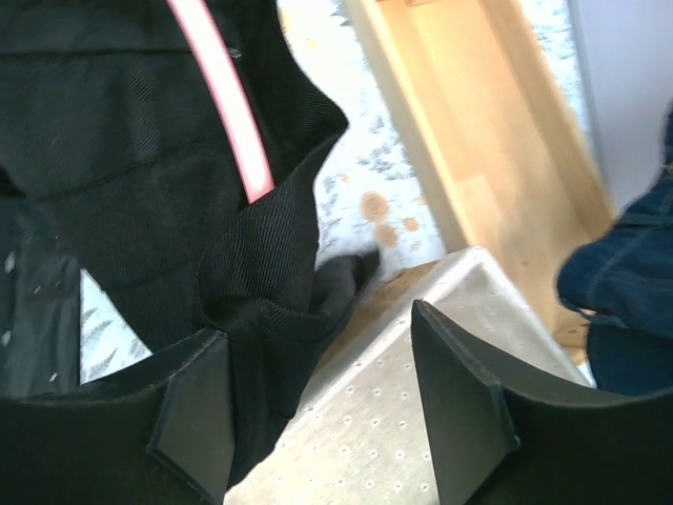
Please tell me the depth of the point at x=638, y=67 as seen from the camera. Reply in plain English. The distance between the lens and the point at x=638, y=67 is 60.2 cm.
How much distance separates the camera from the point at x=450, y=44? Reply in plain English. As far as I can tell, the point at x=450, y=44 is 59.6 cm from the camera.
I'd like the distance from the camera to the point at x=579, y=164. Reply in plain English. Along the camera's viewing axis, the point at x=579, y=164 is 57.5 cm out.
